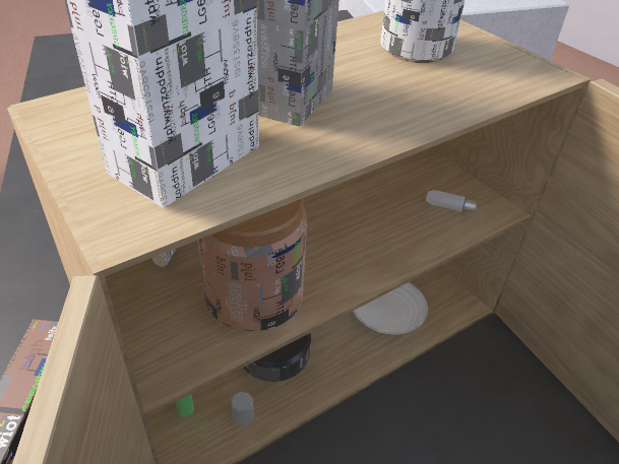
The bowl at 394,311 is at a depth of 708 mm.
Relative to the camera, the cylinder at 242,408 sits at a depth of 569 mm.
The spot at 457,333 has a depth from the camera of 699 mm.
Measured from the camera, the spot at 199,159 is 363 mm away.
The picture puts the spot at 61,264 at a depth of 751 mm.
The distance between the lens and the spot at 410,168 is 672 mm.
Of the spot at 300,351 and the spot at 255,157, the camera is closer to the spot at 255,157.
